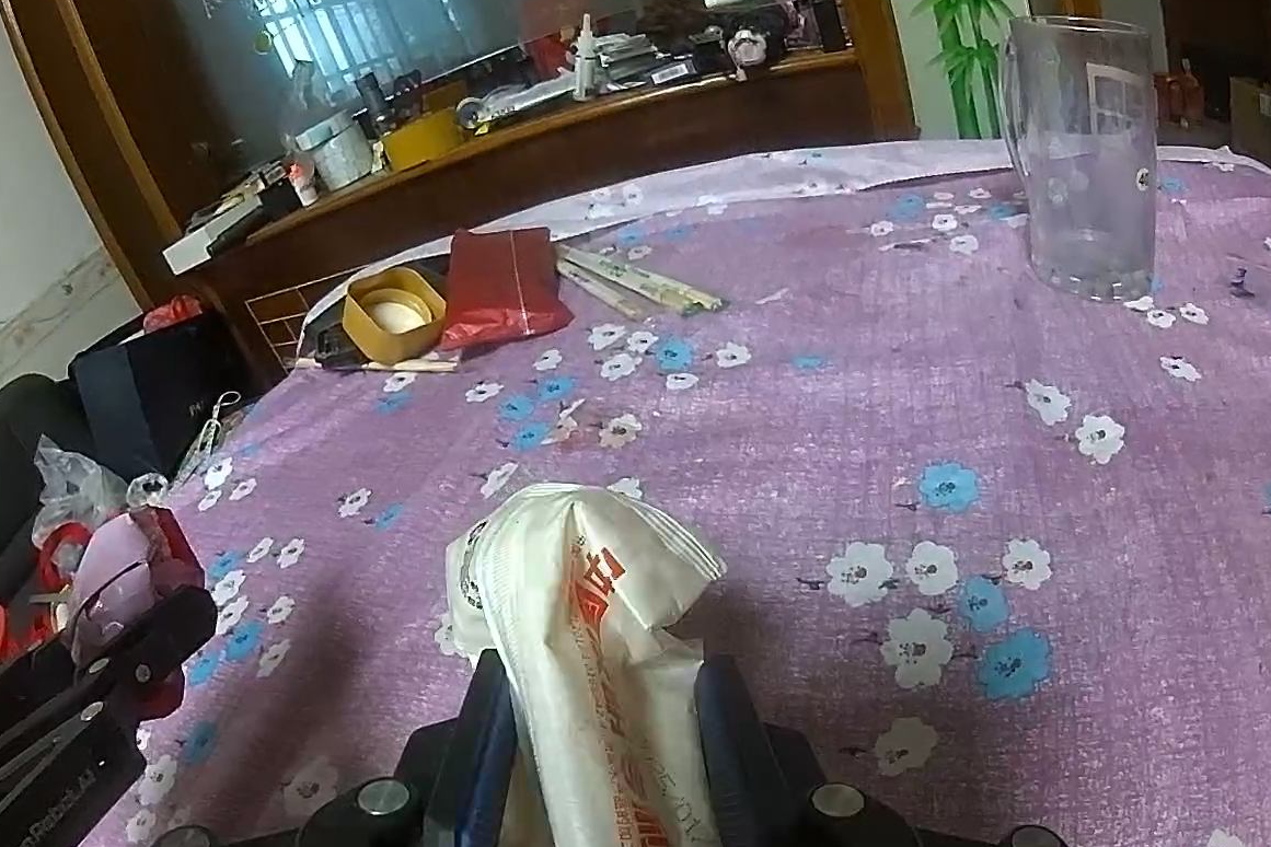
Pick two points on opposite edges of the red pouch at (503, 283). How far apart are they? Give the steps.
True span ≈ 8.0 cm
Edges: (447, 292), (557, 276)
Span in the image = √((557 - 447)² + (292 - 276)²) = 111 px
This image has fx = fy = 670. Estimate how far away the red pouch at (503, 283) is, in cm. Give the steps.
Depth = focal length × true span / span in the image = 670 × 8.0 / 111 = 48.3 cm
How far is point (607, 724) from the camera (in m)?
0.101
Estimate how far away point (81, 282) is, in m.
1.249
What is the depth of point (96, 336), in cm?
130.3
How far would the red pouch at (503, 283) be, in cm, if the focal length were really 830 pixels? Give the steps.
Depth = focal length × true span / span in the image = 830 × 8.0 / 111 = 59.8 cm
